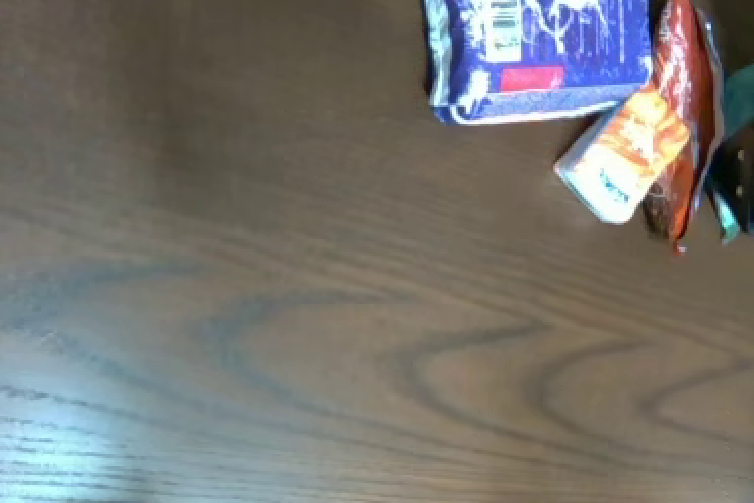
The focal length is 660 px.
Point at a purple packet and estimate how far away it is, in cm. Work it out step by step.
Pixel: (542, 43)
Opposite edges: (432, 51), (651, 51)
Size in the image = 651 - 432 = 219 px
Actual size: about 12.5 cm
Distance from the camera = focal length * actual size / size in the image = 660 * 12.5 / 219 = 37.7 cm
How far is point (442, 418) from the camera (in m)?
0.41
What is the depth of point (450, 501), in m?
0.42
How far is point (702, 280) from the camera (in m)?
0.49
